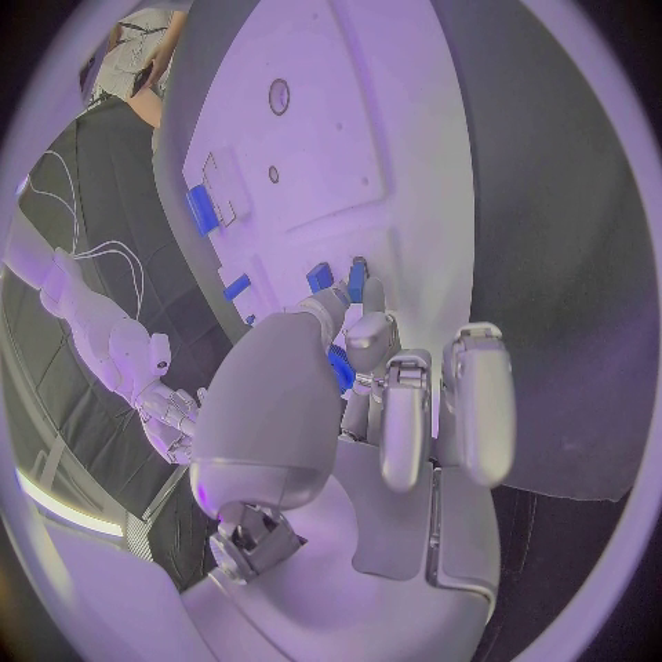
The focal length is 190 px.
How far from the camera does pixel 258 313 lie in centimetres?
30.1

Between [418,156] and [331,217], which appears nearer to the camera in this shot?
[418,156]

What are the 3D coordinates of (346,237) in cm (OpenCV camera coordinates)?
(0.9, -5.8, 13.7)

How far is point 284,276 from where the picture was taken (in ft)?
0.70

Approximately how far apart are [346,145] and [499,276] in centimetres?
11.9

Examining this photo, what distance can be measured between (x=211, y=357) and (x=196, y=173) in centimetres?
117.0

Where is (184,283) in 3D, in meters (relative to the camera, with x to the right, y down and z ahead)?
(-1.013, -0.265, 1.008)

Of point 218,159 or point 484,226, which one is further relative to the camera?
point 218,159

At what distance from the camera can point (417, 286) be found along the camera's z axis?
0.412 feet

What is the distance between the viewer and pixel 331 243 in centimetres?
14.7

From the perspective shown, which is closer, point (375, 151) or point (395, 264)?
point (375, 151)

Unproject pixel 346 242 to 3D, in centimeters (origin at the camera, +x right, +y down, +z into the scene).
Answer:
(0.9, -5.6, 13.9)

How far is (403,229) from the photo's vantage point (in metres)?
0.11

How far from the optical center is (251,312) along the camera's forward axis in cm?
31.8

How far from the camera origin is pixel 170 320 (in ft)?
3.11

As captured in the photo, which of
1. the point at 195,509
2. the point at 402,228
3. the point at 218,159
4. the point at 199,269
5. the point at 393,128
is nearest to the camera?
the point at 393,128

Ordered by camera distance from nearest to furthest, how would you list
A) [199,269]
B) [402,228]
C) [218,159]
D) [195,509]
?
[402,228]
[218,159]
[199,269]
[195,509]

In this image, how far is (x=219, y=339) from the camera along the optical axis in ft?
3.86

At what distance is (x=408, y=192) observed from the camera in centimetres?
9.6

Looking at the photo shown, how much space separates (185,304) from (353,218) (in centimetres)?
134.8

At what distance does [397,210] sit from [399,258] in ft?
0.09

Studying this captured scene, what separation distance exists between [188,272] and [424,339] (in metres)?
1.42
